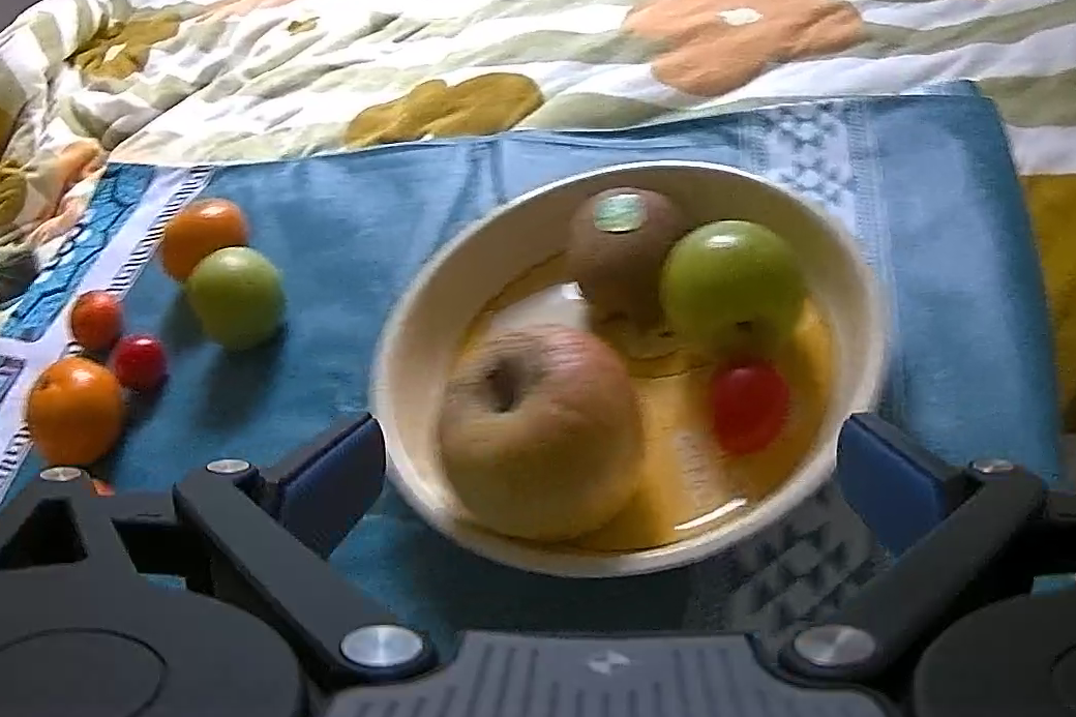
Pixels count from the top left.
**Question:** Please report the distance between the lens and the small red tomato at (748, 404). Measure in m. No need to be exact.
**Answer:** 0.27

**Question:** Find the large russet apple. Give the pixel, then the depth in m.
**Answer:** (541, 431), 0.23 metres

**Question:** From the camera, how far is the kiwi? Measure in m. No need to be exact.
**Answer:** 0.32

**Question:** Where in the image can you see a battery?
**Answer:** can't see any battery

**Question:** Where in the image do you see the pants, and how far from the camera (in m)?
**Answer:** not in the image

**Question:** Range to the green apple at (731, 277)? Measure in m. No need to be exact.
**Answer:** 0.28

